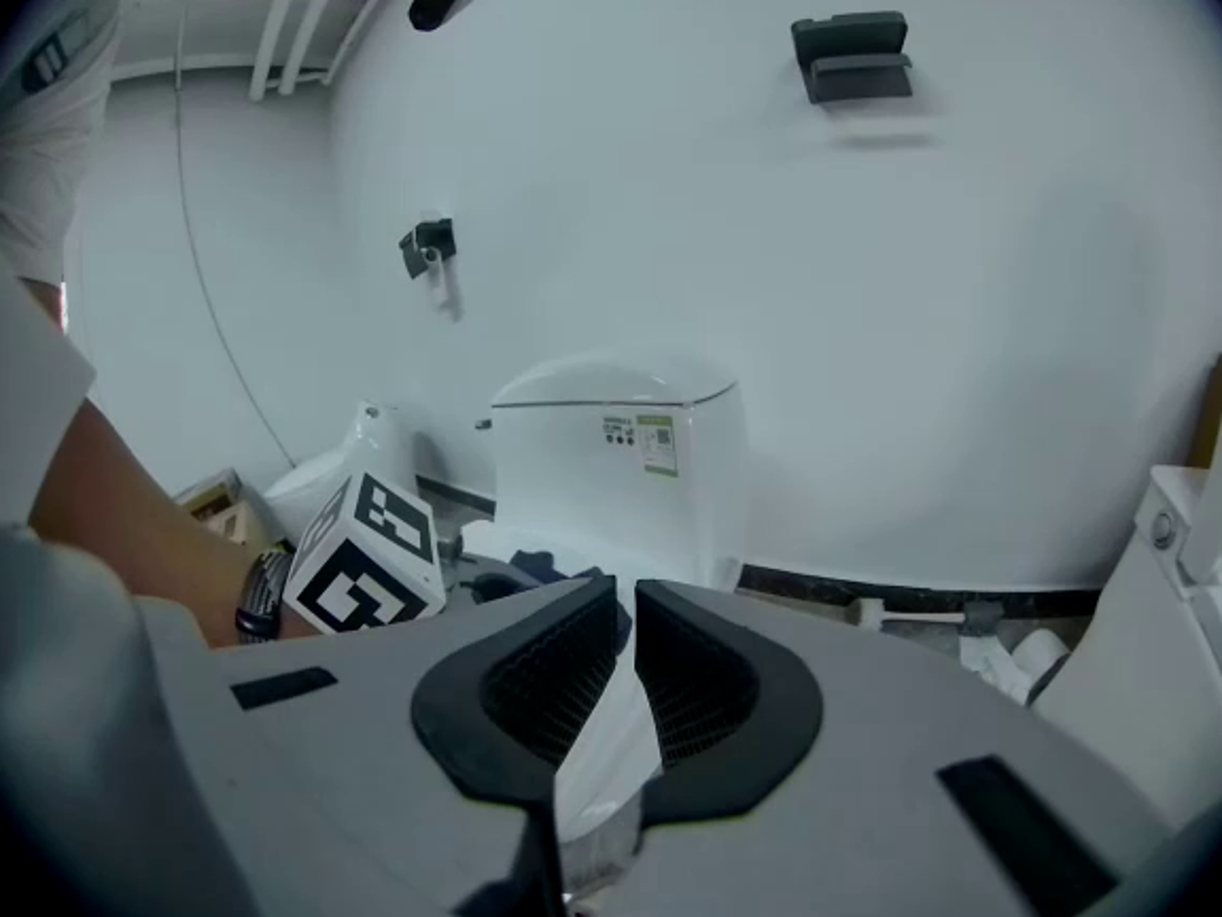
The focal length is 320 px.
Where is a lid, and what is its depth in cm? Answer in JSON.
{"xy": [662, 378], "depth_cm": 34.2}
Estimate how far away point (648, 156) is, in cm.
49.4
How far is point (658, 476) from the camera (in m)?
0.369
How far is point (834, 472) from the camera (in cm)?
54.9
